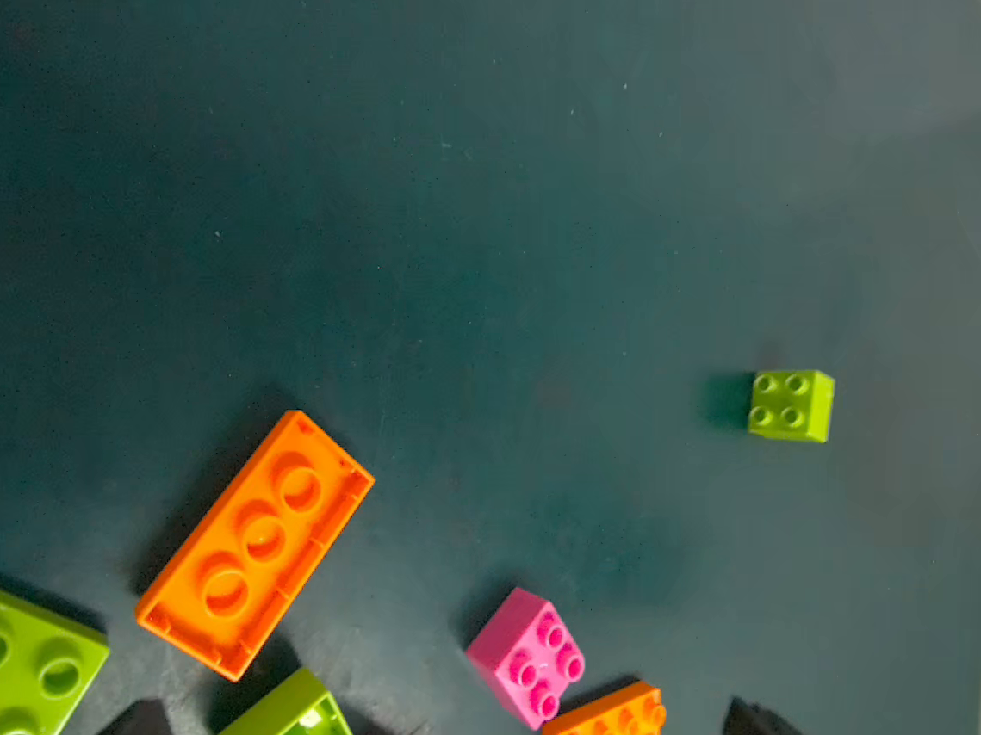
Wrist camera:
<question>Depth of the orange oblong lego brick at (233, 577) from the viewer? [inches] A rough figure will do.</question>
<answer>6 inches</answer>
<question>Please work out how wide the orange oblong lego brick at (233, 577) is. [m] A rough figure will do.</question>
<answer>0.03 metres</answer>
